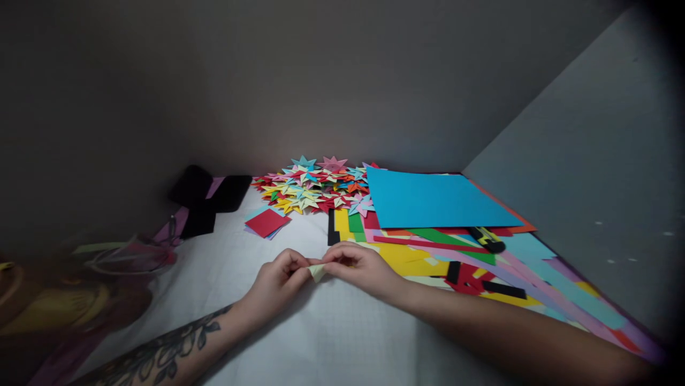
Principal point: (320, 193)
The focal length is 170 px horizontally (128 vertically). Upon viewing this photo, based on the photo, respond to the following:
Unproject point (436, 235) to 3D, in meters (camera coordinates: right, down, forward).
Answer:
(0.233, 0.113, 0.337)

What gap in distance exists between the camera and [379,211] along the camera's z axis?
0.36 m

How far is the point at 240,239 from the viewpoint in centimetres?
34.9

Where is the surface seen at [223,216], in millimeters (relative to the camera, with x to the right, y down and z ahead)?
(-230, 75, 399)

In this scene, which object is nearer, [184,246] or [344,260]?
[344,260]

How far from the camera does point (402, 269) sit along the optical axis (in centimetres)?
29.1

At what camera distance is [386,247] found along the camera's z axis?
1.053ft

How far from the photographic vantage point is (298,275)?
241 millimetres

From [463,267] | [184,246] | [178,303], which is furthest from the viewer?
[184,246]

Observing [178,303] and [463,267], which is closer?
[178,303]

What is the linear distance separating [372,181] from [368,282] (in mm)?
281

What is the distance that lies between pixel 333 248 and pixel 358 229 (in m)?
0.11

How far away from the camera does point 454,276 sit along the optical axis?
0.28 metres

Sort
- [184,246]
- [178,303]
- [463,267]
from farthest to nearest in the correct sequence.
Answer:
[184,246] → [463,267] → [178,303]

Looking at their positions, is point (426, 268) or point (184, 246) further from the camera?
point (184, 246)

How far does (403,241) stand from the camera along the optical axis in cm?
32.8

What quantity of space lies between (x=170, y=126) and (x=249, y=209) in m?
0.63

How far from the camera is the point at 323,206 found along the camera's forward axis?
40.3cm

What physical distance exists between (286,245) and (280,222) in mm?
66

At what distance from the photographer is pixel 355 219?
37.6 cm

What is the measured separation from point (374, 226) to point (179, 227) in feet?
1.42

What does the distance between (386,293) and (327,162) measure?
1.256 feet

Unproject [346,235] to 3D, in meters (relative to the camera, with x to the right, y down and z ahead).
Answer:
(0.054, 0.116, 0.346)
